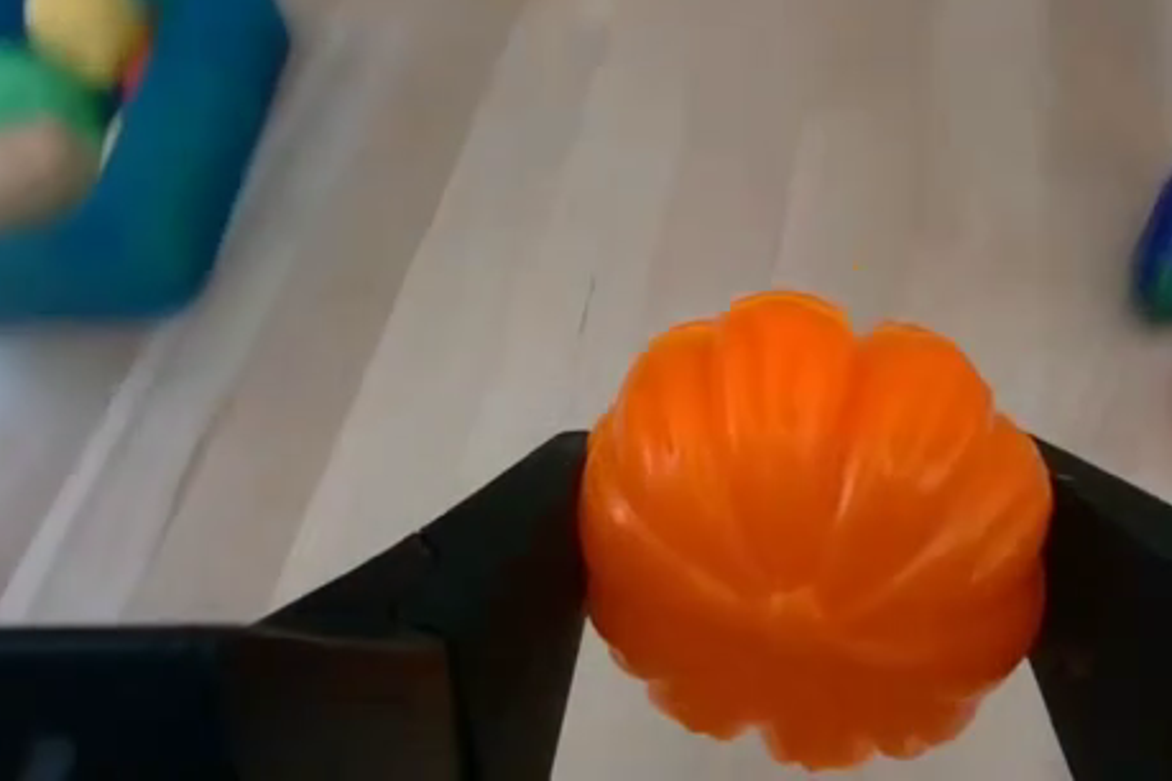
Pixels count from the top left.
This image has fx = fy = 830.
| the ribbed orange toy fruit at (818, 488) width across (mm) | 47 |
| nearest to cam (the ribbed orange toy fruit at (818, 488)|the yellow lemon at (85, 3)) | ribbed orange toy fruit |
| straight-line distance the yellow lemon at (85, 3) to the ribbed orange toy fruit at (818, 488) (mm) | 400 |
